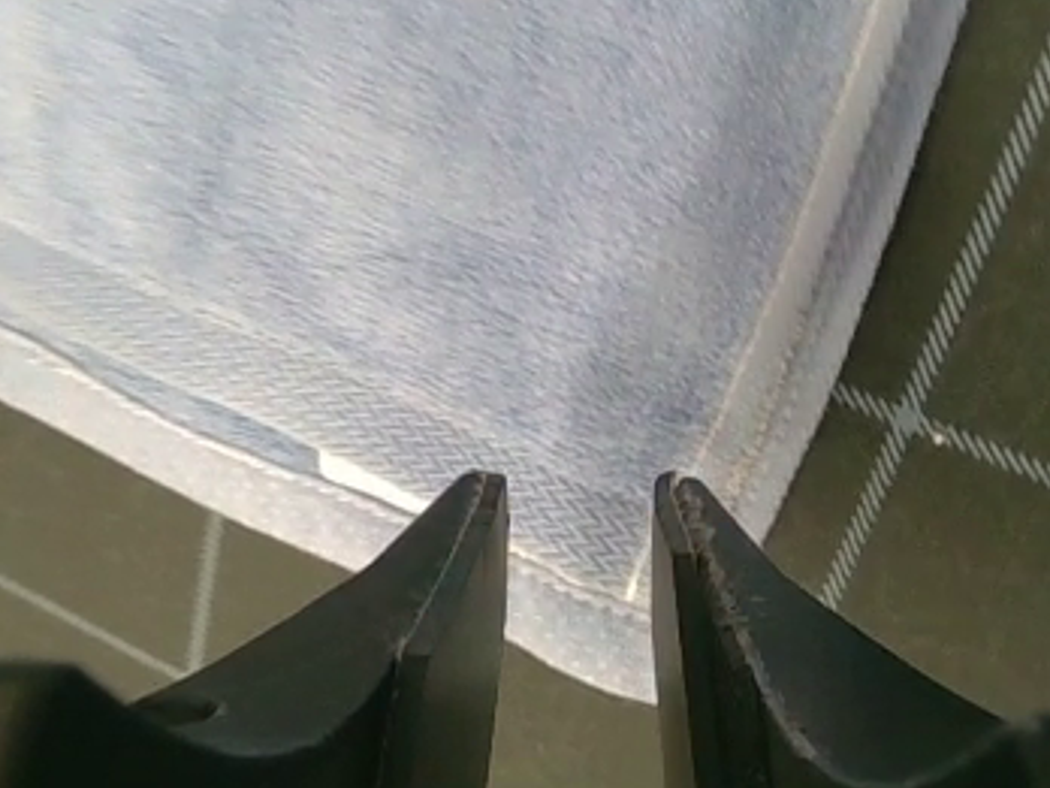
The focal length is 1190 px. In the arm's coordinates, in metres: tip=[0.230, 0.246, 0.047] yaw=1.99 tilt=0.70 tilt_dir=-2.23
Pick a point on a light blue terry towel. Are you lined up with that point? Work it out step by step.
Light blue terry towel: at (327, 70)
Where the gripper would land if it went straight down: (662, 431)
Offset right in the picture: about -0.056 m
Offset up in the picture: about 0.052 m
Picture right, in the arm's axes = (cos(yaw), sin(yaw)) = (cos(1.99), sin(1.99)) = (-0.407, 0.913)
Picture up, in the arm's axes = (-sin(yaw), cos(yaw)) = (-0.913, -0.407)
Move = offset right * picture right + offset up * picture up = -0.056 * (-0.407, 0.913) + 0.052 * (-0.913, -0.407) = (-0.025, -0.072) m
New position = tip + move = (0.230, 0.246) + (-0.025, -0.072) = (0.205, 0.174) m
Length of the move = sqrt((-0.025)^2 + (-0.072)^2) = 0.076 m
Lined up (within 0.02 m)? 0.076 >= 0.02, so no
